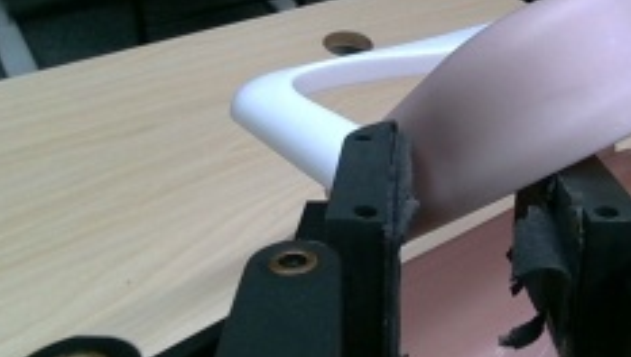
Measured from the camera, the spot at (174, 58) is 55 centimeters away.
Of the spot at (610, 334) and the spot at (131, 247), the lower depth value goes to the spot at (610, 334).
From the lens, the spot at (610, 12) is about 8 centimeters away.
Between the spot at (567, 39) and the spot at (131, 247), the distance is 35 centimeters.
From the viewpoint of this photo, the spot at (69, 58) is 162 centimeters away.
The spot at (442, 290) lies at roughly 27 centimeters from the camera.
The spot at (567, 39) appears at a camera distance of 8 centimeters.
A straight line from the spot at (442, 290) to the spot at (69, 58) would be 157 centimeters long.
